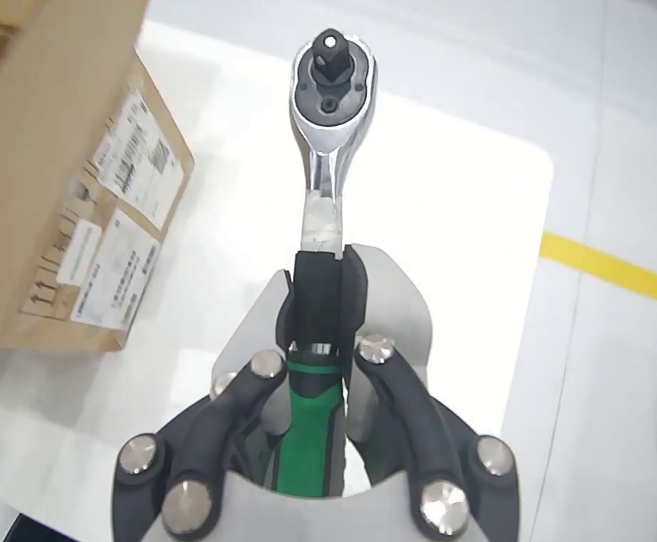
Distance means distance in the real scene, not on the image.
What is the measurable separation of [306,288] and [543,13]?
1.90m

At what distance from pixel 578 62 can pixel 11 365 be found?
75.18 inches

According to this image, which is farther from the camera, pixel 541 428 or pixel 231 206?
pixel 541 428

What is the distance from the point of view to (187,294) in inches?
14.84

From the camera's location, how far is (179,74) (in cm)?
43.2

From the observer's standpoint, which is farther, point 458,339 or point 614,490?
point 614,490

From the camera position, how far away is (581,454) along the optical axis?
35.54 inches

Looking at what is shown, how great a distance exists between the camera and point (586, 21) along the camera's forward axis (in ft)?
4.42

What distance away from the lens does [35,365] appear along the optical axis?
355 millimetres

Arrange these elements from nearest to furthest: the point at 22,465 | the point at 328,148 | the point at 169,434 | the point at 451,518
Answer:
the point at 451,518
the point at 169,434
the point at 328,148
the point at 22,465

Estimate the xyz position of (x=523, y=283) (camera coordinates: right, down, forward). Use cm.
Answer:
(22.7, 1.7, 39.5)

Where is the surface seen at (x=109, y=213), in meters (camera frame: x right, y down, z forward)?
(-0.180, -0.045, 0.279)

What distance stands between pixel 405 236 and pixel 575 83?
4.706ft

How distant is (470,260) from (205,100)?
0.38 m

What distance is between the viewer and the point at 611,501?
2.875 feet

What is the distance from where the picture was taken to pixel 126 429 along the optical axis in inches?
13.69

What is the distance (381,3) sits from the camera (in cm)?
131.9

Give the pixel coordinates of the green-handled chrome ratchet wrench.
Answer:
(332, 93)
